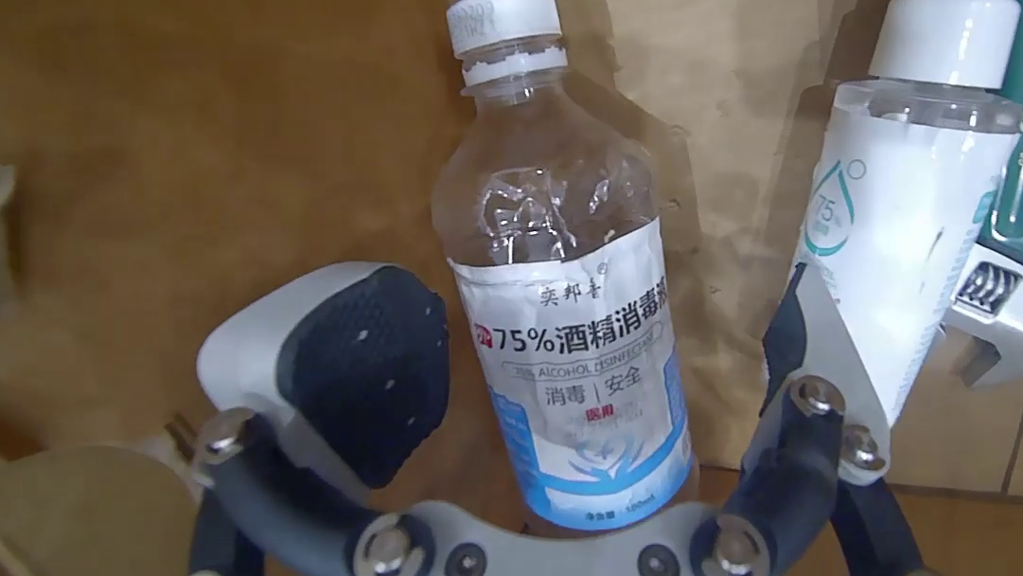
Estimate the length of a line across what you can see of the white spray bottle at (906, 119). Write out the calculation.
Actual span ~ 3.9 cm
Endpoints: (837, 92), (1007, 158)
Apparent span = sqrt((1007 - 837)**2 + (158 - 92)**2) = 182 px
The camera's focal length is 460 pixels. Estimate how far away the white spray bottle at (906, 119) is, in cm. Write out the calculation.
Distance = focal length * actual span / apparent span = 460 * 3.9 / 182 = 9.9 cm
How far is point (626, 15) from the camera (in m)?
0.142
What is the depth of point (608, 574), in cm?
5.6
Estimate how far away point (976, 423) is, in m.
0.144
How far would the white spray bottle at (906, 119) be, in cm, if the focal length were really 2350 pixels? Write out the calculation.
Distance = focal length * actual span / apparent span = 2350 * 3.9 / 182 = 50.4 cm
